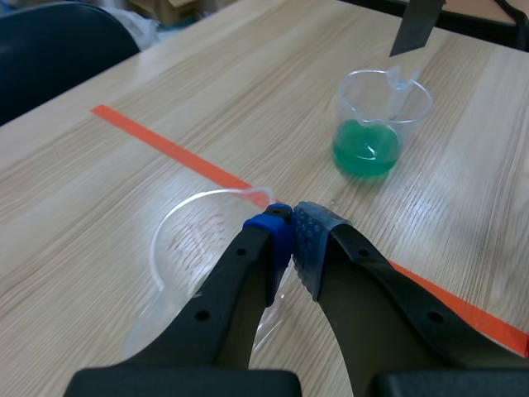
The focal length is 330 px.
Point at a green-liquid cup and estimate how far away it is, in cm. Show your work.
Location: (383, 107)
Edges: (338, 166), (398, 78)
Span in the image = √((398 - 338)² + (166 - 78)²) = 107 px
True span ≈ 11.3 cm
Distance from the camera = focal length · true span / span in the image = 330 · 11.3 / 107 = 34.9 cm
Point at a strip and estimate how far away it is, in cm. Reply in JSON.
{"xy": [500, 331], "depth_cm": 26.5}
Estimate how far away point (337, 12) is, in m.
0.630
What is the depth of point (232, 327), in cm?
6.0
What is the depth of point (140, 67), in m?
0.502
